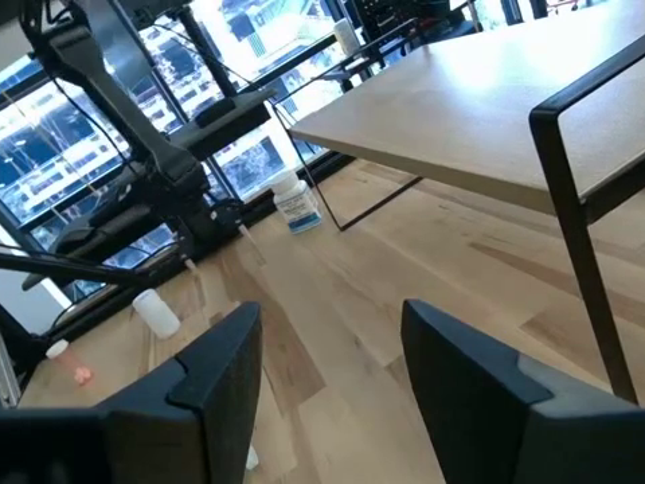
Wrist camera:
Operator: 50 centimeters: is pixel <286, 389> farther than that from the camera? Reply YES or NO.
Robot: NO
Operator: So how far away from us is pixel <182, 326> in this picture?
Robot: 52.9 centimeters
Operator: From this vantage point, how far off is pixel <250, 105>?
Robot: 111.1 centimeters
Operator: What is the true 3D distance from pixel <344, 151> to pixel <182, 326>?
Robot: 32.3 centimeters
